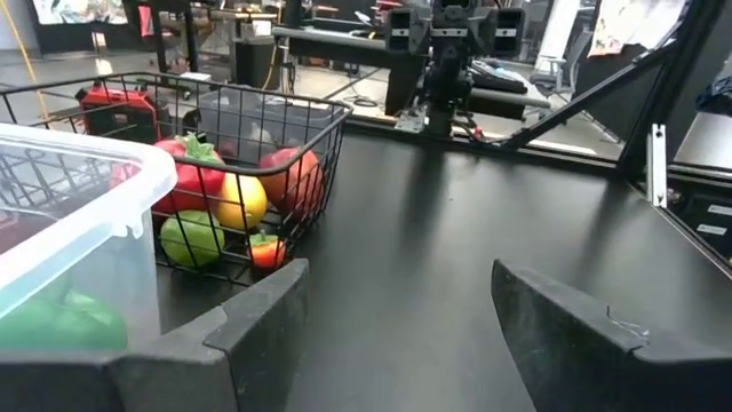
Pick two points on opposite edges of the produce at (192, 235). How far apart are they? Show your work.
Real span ~ 4.8 cm
Edges: (192, 211), (192, 266)
Span in the image = 266 - 211 = 55 px
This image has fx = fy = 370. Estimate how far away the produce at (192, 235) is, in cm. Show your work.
Distance from the camera = focal length * real span / span in the image = 370 * 4.8 / 55 = 32.3 cm
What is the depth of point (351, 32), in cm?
113.2
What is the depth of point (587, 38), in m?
4.79
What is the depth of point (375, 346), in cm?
27.9
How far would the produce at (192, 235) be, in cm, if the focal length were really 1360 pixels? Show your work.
Distance from the camera = focal length * real span / span in the image = 1360 * 4.8 / 55 = 118.7 cm
